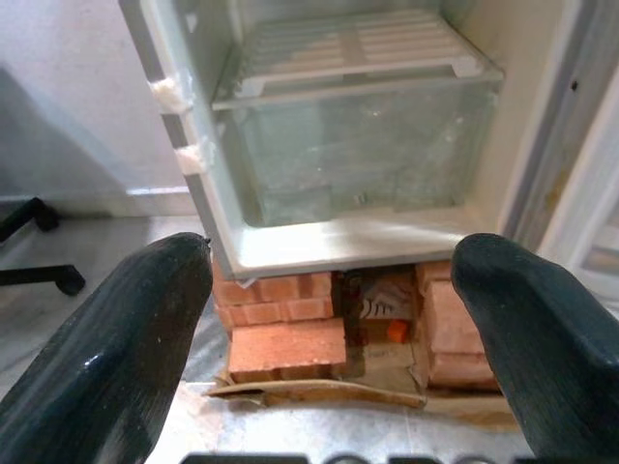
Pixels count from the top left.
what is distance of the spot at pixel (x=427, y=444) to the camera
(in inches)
I'd estimate 24.4 in.
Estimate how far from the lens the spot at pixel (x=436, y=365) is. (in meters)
0.601 m or so.
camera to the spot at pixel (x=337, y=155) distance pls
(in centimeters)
Maybe 58.1 cm.
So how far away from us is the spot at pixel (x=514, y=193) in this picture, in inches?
Close to 20.5 in.
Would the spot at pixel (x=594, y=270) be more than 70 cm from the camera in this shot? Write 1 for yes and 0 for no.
0
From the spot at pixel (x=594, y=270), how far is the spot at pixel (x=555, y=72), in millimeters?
Straight line: 214 mm.
